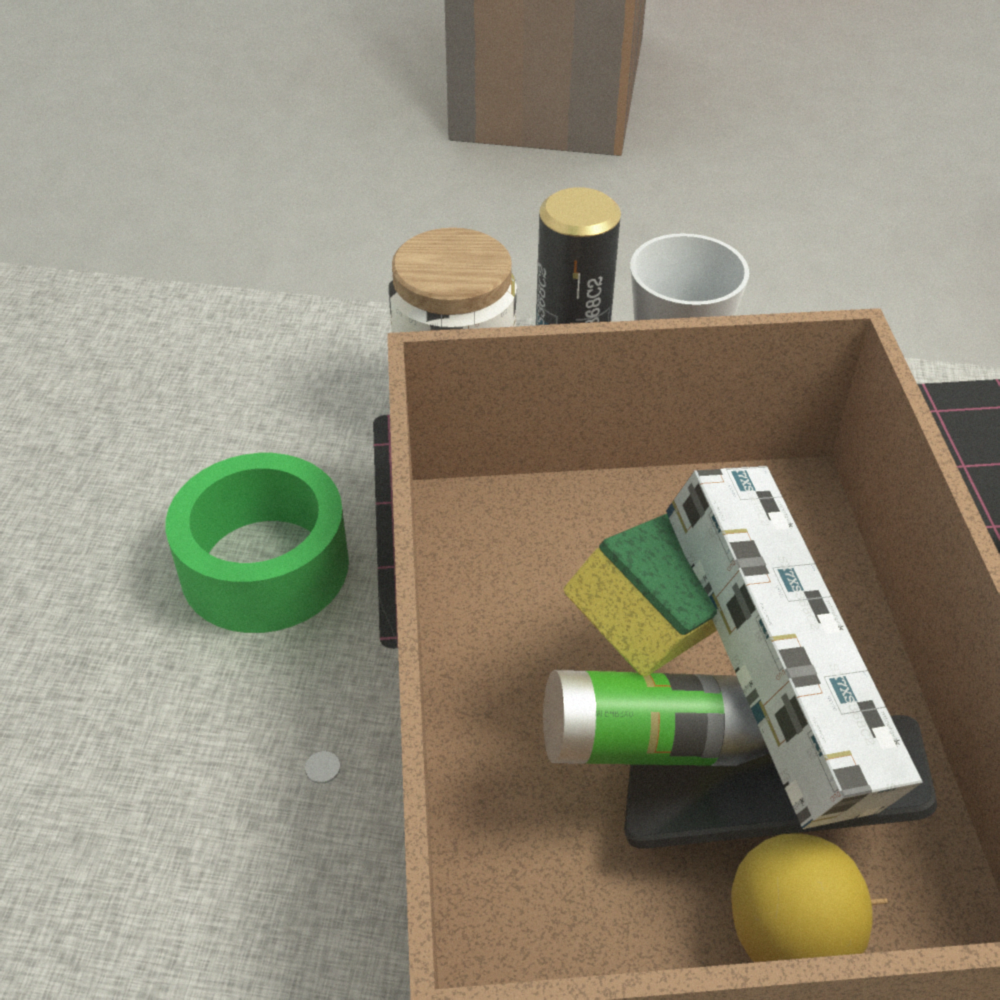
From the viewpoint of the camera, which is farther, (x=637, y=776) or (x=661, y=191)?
(x=661, y=191)

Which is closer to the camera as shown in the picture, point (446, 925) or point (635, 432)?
point (446, 925)

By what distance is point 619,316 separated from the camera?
204.2cm

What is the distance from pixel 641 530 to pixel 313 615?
0.223m

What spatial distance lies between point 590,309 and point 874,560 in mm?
247

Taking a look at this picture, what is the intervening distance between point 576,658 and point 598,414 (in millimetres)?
163

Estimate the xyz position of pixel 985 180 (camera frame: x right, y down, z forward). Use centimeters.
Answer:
(92.8, -61.1, 233.2)

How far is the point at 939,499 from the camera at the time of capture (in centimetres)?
65.3

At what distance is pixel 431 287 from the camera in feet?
2.425

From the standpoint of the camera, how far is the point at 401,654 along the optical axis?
22.23 inches

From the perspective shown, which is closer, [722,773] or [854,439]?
[722,773]

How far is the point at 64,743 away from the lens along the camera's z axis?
26.37 inches

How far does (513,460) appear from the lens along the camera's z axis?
0.799 metres

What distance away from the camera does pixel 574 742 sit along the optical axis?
0.570 m

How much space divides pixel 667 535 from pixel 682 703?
3.59 inches

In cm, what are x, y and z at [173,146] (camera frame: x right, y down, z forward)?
(-64.2, -69.6, 240.1)

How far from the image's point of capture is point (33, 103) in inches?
98.91
